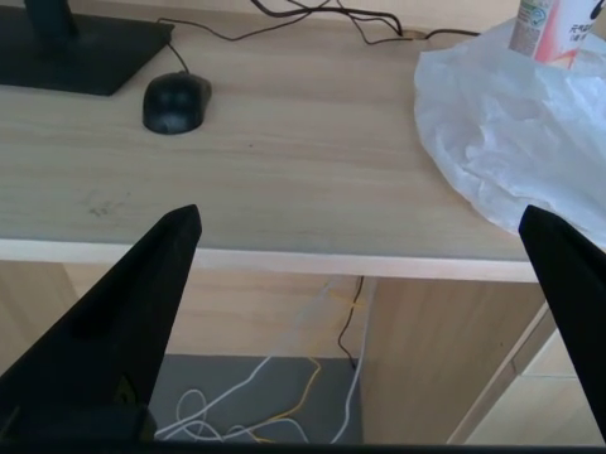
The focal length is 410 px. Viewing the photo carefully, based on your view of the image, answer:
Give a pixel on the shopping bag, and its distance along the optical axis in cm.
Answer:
[573, 128], 23.1 cm

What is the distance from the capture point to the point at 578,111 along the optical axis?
0.751ft

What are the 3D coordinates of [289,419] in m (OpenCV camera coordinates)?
(-0.030, 0.477, 1.018)

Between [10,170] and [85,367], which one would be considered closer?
[85,367]

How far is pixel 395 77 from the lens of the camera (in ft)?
1.528

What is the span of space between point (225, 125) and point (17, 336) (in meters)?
0.671

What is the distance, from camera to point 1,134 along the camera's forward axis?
1.133 ft

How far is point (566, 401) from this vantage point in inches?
15.44

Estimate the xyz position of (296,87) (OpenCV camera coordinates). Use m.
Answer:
(-0.006, -0.145, 0.434)

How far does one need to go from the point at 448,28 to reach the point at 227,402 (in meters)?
0.954

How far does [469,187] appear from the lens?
29.4cm

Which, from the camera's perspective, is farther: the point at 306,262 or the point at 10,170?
the point at 10,170

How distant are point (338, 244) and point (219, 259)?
7.5 cm

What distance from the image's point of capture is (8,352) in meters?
0.765

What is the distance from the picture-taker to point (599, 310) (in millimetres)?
86

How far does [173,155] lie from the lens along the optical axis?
0.333 m

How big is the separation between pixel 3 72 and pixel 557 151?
1.570ft

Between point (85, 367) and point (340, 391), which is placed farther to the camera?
point (340, 391)
